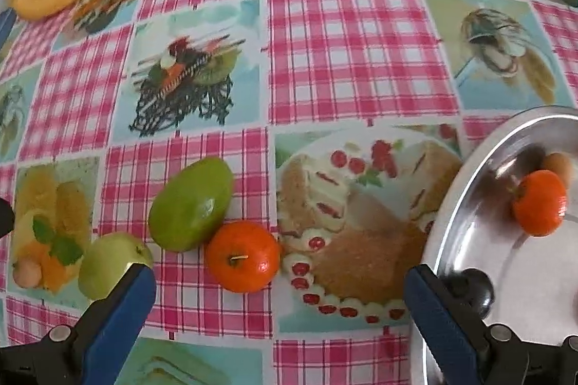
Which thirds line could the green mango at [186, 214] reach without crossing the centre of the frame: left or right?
left
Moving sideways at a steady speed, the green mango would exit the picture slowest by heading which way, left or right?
right
